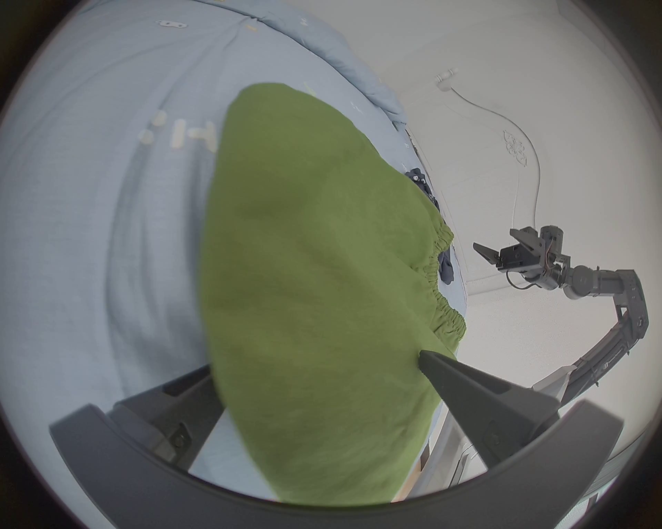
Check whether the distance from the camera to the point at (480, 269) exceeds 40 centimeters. Yep.
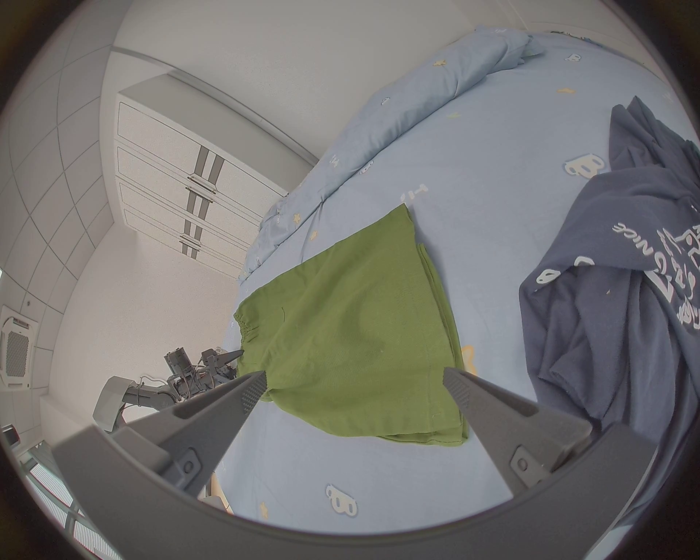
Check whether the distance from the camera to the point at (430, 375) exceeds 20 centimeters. Nope.
